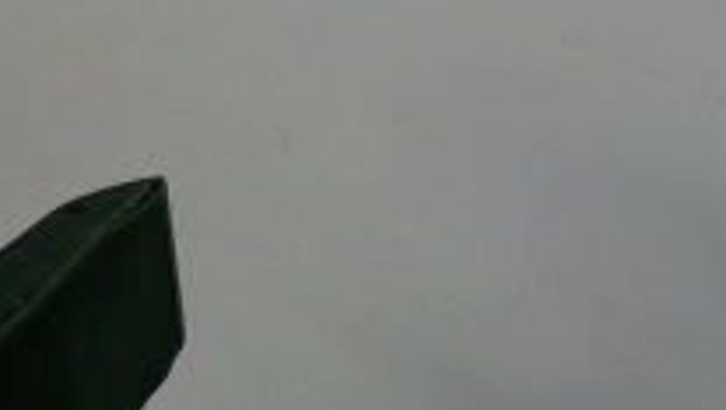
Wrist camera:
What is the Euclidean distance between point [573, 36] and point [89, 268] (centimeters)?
17.2 cm.
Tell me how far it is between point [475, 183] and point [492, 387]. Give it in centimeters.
5.3 cm.
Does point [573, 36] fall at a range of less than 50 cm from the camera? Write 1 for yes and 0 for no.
1
